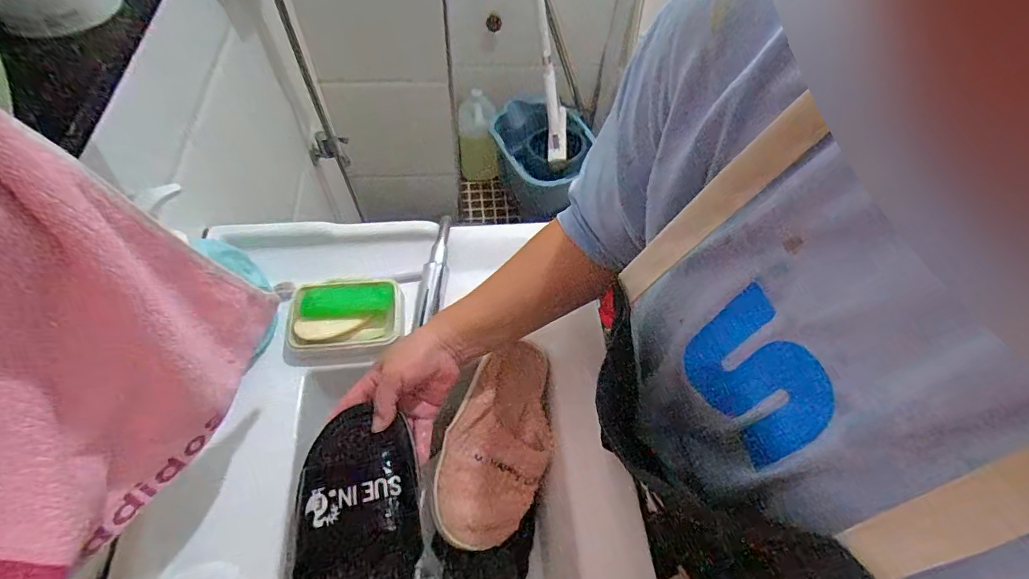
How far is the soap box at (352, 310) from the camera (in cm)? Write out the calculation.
Edges: (289, 317), (403, 314)
Physical size ~ 13.3 cm
Size in pixels = sqrt((403 - 289)**2 + (317 - 314)**2) = 114 px
Focal length ~ 470 px
Distance from the camera = focal length * physical size / size in pixels = 470 * 13.3 / 114 = 54.8 cm
